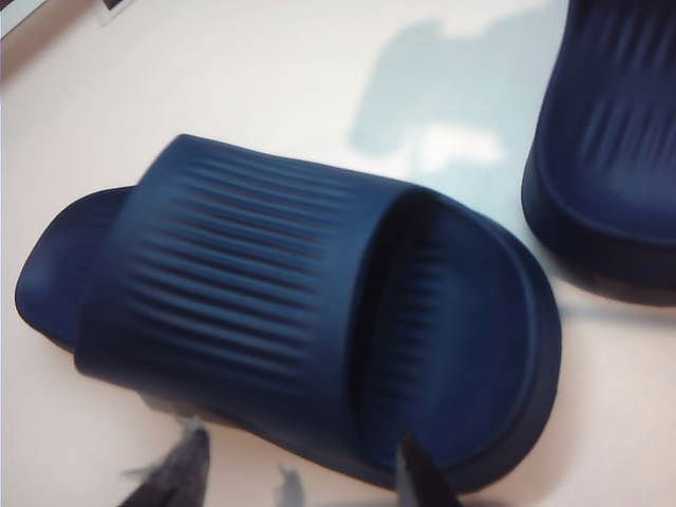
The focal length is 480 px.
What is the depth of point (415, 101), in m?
0.243
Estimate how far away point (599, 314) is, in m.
0.161
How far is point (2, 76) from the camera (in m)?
0.504
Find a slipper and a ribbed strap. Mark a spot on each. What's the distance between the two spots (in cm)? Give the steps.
Slipper: at (336, 308), depth ≈ 14.2 cm
Ribbed strap: at (222, 298), depth ≈ 15.2 cm
Difference in the image plane ≈ 3.6 cm
Depth difference = 15.2 - 14.2 = 1.0 cm
Straight-line distance = sqrt(difference in the image plane^2 + depth difference^2) = sqrt(3.6^2 + 1.0^2) = 3.7 cm
